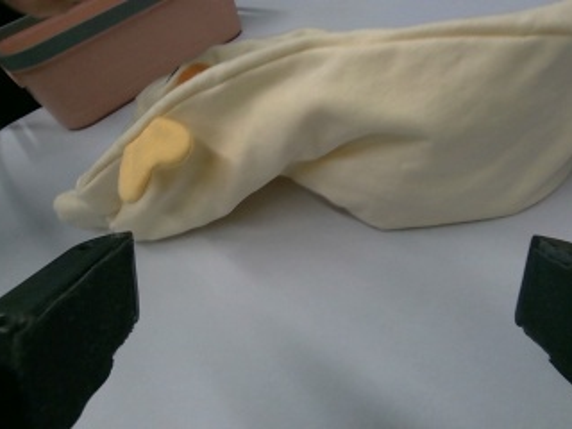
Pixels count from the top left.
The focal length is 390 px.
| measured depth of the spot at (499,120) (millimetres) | 149 |
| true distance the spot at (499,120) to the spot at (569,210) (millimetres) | 71 |
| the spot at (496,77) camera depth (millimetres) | 138 |
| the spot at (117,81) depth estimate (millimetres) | 412 |
